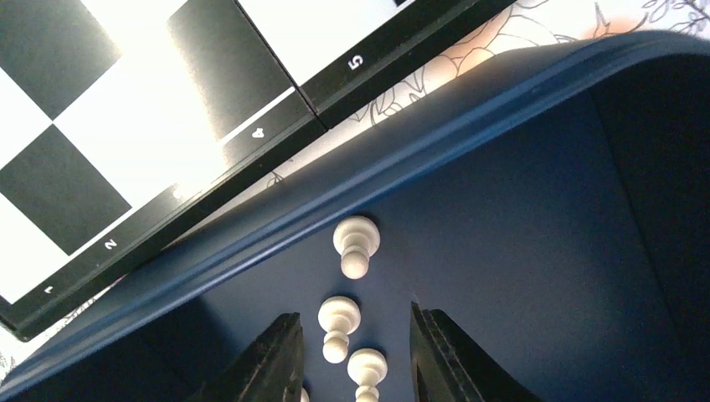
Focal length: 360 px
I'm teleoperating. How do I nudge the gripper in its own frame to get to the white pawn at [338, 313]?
9 mm left, 22 mm down and 31 mm forward
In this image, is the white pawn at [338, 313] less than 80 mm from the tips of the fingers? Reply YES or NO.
YES
